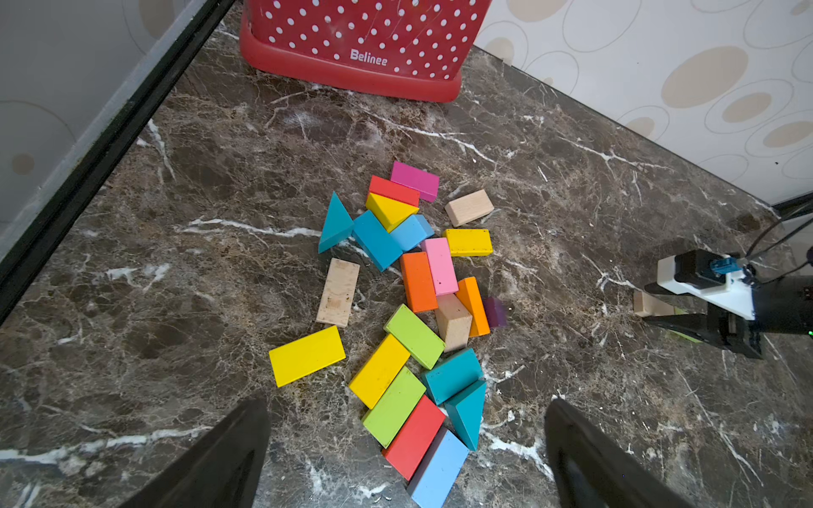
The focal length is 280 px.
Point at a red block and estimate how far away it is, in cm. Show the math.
Pixel: (407, 448)
Edge pixels: (402, 427), (428, 446)
Apparent span = sqrt((428 - 402)**2 + (446 - 427)**2) = 32 px
True span ~ 3.0 cm
Distance = focal length * true span / apparent span = 280 * 3.0 / 32 = 26.2 cm
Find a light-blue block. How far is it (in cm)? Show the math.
Pixel: (430, 485)
Edge pixels: (421, 461), (455, 479)
Apparent span = sqrt((455 - 421)**2 + (479 - 461)**2) = 38 px
True span ~ 3.5 cm
Distance = focal length * true span / apparent span = 280 * 3.5 / 38 = 25.8 cm
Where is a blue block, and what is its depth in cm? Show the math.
Pixel: (371, 235)
Edge pixels: (356, 217), (392, 262)
Apparent span = sqrt((392 - 356)**2 + (262 - 217)**2) = 58 px
True span ~ 6.0 cm
Distance = focal length * true span / apparent span = 280 * 6.0 / 58 = 29.0 cm
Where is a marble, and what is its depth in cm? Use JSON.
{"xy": [179, 282], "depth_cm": 25.3}
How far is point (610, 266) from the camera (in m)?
0.42
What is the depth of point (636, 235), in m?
0.46
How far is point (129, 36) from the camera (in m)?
0.32
